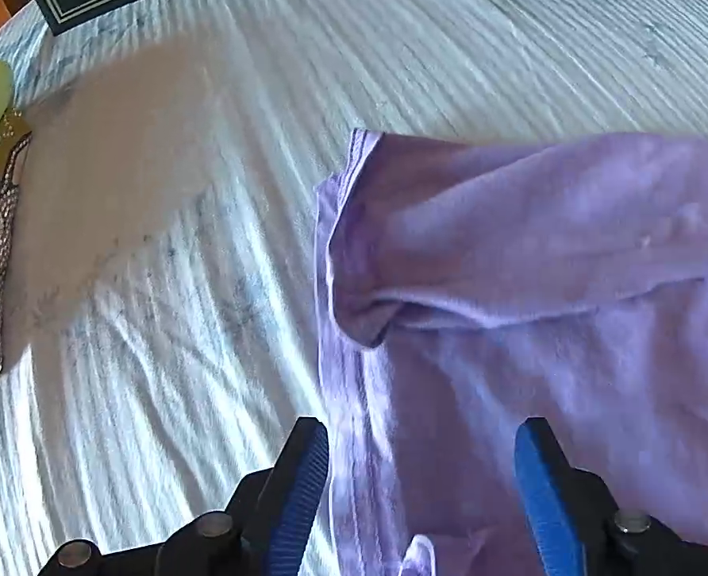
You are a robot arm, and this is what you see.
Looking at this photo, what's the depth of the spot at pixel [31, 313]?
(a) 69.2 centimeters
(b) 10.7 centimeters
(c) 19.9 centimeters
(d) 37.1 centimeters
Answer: (c)
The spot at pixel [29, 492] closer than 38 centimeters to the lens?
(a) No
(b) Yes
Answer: (b)
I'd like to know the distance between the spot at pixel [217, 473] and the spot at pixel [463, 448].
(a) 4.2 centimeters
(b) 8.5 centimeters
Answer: (b)
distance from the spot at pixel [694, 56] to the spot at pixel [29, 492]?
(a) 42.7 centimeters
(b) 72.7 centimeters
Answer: (a)
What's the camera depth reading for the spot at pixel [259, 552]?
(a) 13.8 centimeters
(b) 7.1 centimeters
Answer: (b)
